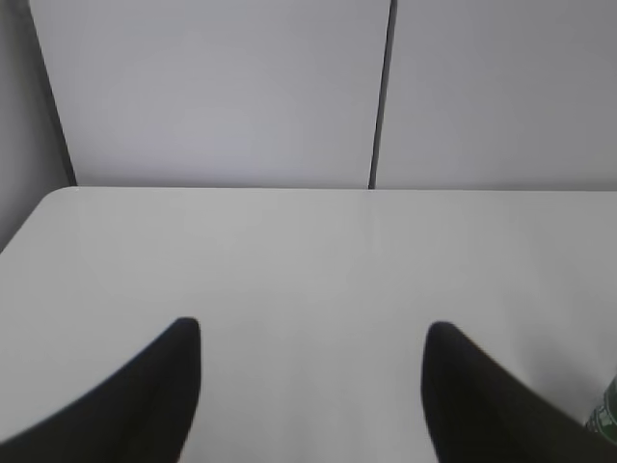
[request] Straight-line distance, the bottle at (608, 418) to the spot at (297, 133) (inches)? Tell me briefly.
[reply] It's about 16.4 inches.
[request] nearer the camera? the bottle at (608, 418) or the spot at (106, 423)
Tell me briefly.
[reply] That's the spot at (106, 423).
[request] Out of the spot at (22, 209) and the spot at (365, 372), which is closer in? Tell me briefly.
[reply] Should be the spot at (365, 372).
